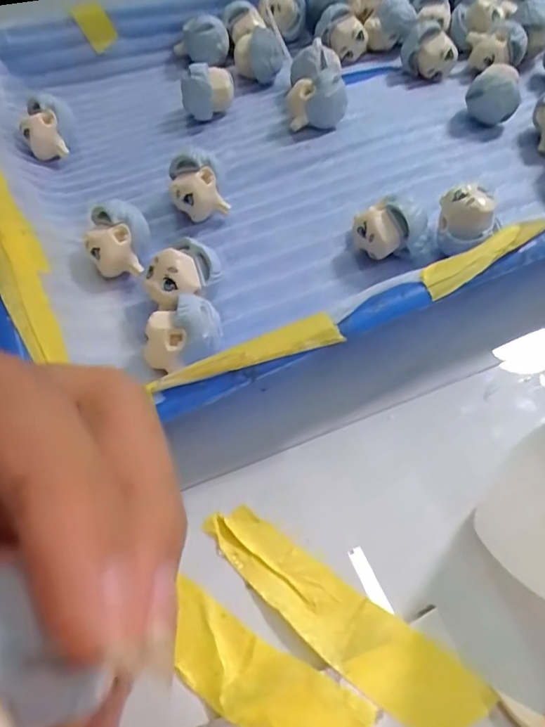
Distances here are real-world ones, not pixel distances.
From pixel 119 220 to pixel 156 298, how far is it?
1.35 inches

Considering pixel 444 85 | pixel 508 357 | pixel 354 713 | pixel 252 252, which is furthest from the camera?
pixel 444 85

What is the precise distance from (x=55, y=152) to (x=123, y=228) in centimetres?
9.2

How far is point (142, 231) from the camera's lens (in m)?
0.205

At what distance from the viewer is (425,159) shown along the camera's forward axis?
247 mm

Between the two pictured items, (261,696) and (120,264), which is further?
(120,264)

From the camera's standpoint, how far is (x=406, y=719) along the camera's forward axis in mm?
129

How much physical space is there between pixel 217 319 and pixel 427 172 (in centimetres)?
13.0

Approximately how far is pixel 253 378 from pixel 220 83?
0.550ft

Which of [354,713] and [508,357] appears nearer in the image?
[354,713]

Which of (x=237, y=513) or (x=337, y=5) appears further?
(x=337, y=5)

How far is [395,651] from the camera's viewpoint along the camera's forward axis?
136 mm

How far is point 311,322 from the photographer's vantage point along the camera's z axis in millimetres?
163

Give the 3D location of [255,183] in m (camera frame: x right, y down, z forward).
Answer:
(-0.007, -0.080, 0.238)

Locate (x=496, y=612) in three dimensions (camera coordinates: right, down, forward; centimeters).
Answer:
(6.0, 6.7, 14.4)

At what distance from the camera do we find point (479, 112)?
25.5 centimetres

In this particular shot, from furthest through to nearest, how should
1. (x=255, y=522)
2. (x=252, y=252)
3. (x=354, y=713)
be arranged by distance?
(x=252, y=252) → (x=255, y=522) → (x=354, y=713)

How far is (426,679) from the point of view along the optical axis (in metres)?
0.133

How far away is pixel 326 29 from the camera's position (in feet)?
0.940

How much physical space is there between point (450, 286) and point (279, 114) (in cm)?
14.7

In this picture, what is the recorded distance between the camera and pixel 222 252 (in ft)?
0.709

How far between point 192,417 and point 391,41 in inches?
9.85

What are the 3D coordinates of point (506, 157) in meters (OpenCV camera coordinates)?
(0.109, -0.095, 0.248)
